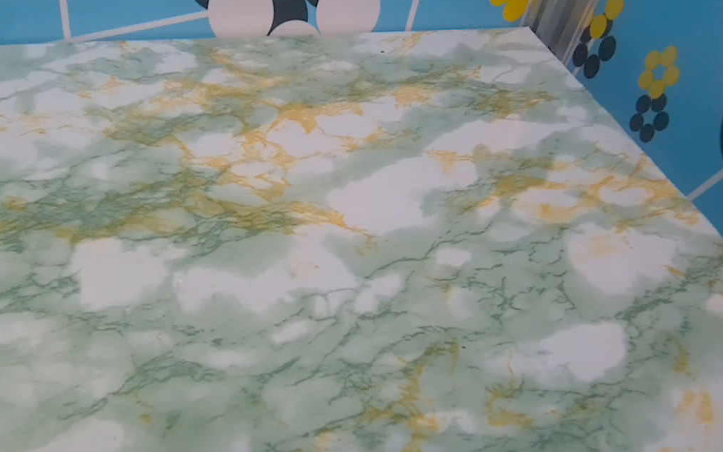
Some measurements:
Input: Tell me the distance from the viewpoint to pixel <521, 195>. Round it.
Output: 28 centimeters
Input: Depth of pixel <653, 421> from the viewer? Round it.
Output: 20 centimeters
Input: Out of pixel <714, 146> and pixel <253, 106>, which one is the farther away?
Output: pixel <714, 146>
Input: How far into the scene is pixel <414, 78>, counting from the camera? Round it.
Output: 36 centimeters
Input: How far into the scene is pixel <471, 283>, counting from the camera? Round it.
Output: 24 centimeters
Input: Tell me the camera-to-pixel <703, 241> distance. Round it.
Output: 28 centimeters
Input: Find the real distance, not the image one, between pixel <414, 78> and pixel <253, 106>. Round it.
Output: 12 centimeters
